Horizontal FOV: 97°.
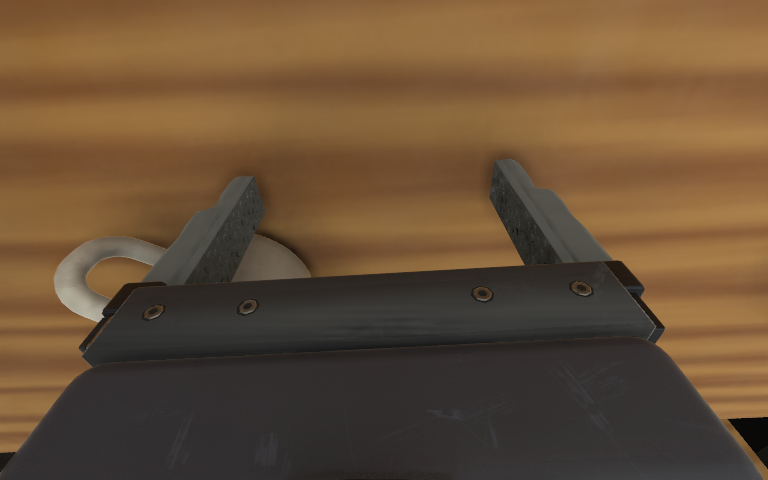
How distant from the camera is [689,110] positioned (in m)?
0.160

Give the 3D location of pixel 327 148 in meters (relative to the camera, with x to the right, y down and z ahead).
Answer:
(-0.028, -0.045, 0.168)

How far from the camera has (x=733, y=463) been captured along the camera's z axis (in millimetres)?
45

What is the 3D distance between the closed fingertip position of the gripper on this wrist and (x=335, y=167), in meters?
0.027

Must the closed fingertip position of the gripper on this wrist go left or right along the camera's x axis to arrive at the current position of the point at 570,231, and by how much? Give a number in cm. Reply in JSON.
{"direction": "right", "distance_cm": 6.3}

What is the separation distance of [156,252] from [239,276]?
0.056 meters

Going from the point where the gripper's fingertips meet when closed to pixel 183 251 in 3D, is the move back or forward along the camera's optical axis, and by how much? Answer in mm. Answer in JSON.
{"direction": "back", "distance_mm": 50}

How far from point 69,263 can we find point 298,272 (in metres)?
0.102

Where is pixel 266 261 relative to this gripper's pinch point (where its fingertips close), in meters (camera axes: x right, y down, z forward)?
(-0.059, 0.037, 0.021)

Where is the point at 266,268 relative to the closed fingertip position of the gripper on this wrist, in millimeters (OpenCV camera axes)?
(-58, 41, 17)

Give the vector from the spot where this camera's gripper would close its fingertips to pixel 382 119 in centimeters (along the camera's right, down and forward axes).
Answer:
(0.4, -3.2, -0.2)

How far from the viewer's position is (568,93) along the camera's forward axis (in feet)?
0.506

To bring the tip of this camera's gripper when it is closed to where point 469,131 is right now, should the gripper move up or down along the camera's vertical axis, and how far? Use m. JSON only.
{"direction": "up", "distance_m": 0.027}

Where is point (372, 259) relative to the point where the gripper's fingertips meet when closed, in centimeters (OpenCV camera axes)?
(-0.3, 3.8, 5.1)

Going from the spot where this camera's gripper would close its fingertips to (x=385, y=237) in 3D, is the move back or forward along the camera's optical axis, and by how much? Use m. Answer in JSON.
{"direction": "forward", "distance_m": 0.040}

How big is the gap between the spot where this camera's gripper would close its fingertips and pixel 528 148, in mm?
80

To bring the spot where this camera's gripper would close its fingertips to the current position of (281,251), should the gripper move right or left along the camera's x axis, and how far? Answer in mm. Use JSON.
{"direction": "left", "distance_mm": 55}

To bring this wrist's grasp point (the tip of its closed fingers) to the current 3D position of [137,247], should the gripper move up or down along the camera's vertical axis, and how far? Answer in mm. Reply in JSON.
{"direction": "down", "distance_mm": 29}

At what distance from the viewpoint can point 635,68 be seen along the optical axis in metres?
0.148
